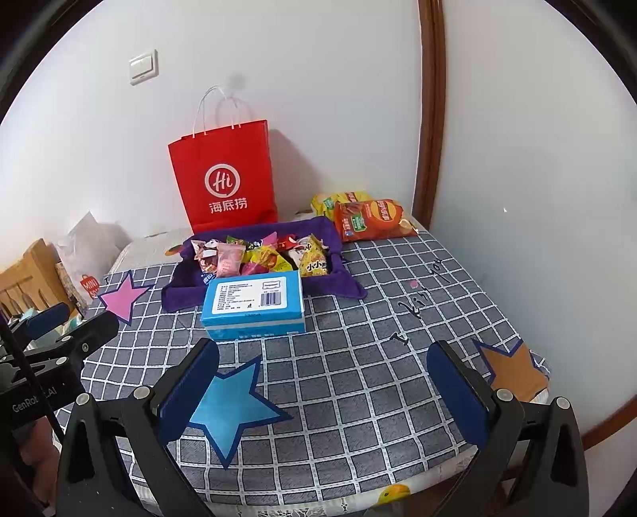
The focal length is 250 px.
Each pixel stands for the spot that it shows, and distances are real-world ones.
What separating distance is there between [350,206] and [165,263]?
0.477 m

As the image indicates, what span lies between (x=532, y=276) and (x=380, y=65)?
66.3 centimetres

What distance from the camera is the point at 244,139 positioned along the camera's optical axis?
455 mm

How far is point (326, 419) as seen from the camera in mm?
264

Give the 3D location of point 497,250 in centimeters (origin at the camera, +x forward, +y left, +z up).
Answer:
(50.2, -43.7, 5.1)

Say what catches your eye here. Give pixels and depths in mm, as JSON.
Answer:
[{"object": "orange star", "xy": [513, 367], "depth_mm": 283}, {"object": "blue tissue box", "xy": [254, 304], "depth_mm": 345}, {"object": "orange chip bag", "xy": [370, 219], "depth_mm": 556}, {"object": "red paper bag", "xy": [223, 179], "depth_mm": 501}, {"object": "purple cloth tray", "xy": [183, 286], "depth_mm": 428}, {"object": "yellow bag", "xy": [334, 198], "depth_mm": 628}]

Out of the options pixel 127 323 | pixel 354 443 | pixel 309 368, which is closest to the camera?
pixel 354 443

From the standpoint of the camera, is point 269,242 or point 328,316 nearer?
point 328,316

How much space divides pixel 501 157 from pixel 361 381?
0.559m

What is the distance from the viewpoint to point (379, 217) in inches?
22.04

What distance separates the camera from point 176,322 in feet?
1.265

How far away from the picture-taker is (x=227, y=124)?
1.715 feet

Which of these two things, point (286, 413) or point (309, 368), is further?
point (309, 368)

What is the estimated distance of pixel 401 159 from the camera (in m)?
0.687

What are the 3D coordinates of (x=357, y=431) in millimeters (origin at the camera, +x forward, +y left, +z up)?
(251, -42, -195)

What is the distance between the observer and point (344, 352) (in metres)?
0.345

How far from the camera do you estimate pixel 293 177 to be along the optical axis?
0.659m

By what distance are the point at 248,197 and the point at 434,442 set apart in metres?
0.592
